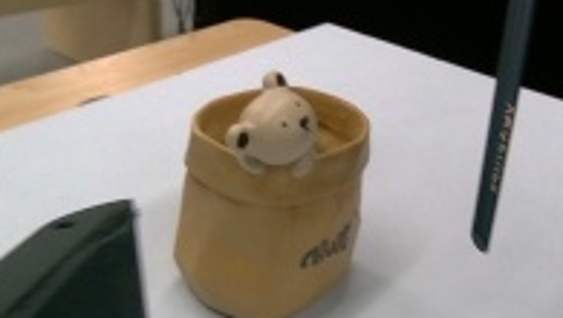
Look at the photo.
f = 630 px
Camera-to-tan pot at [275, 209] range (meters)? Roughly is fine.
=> 0.24
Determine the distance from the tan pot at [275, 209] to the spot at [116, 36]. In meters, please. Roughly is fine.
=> 1.93
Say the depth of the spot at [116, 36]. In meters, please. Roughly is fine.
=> 2.07
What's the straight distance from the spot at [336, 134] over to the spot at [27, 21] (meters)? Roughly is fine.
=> 2.45
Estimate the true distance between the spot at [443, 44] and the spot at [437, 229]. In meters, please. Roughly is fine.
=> 0.89
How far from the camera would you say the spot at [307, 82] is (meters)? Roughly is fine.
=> 0.51
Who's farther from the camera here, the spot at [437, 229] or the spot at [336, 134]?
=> spot at [437, 229]
